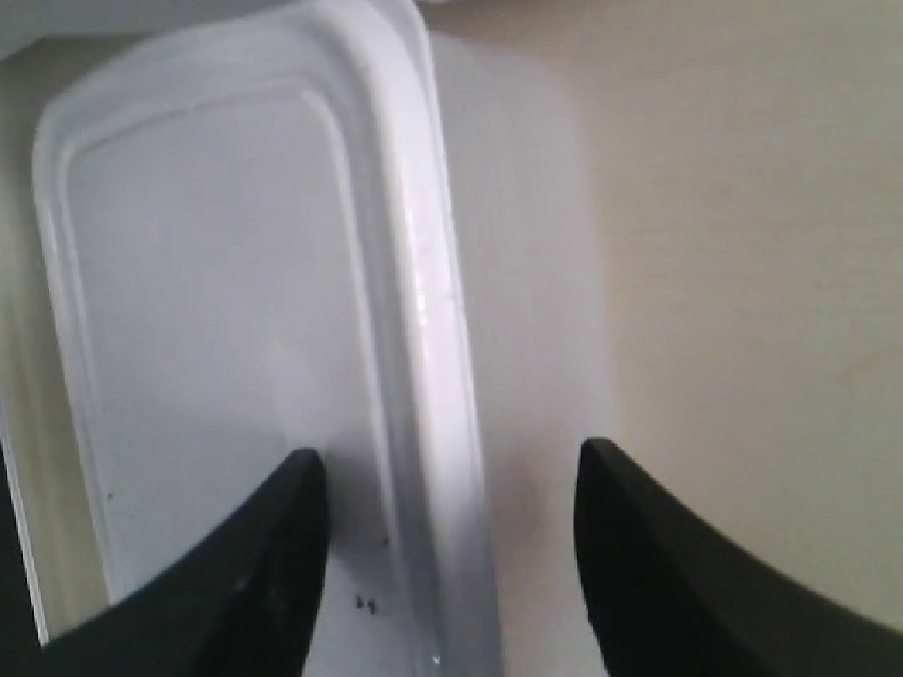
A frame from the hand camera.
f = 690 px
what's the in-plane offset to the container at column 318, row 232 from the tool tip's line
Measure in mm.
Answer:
Correction is 21 mm to the left and 44 mm up.
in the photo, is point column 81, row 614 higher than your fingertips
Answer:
No.
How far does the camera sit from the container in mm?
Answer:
Estimated at 112 mm.
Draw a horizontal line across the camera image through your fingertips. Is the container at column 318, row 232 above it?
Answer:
Yes.
